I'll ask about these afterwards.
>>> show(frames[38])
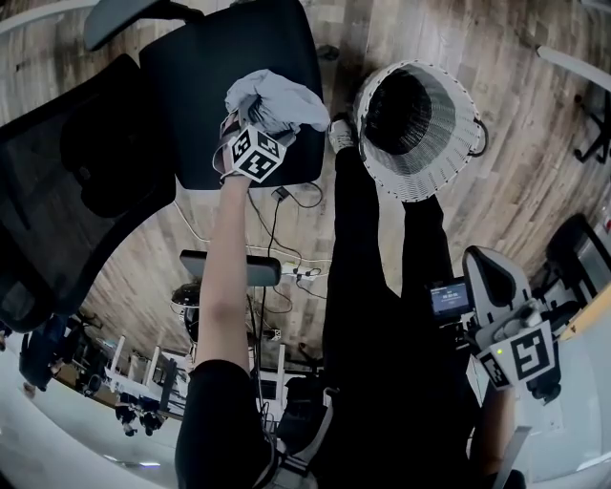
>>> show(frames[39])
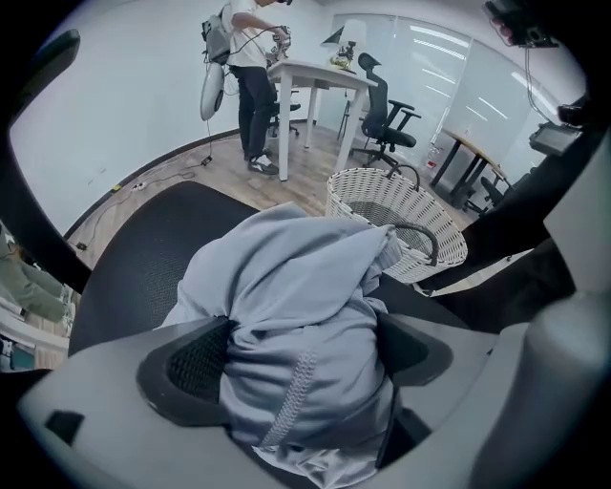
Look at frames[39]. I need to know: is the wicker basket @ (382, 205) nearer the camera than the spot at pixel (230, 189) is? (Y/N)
Y.
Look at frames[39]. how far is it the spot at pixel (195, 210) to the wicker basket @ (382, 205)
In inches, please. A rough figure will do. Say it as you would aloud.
Twenty-four inches.
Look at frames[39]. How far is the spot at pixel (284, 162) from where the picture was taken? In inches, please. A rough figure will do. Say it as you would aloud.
Thirty-seven inches.
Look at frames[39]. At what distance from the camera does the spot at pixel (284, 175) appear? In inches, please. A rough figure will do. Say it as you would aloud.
Forty inches.
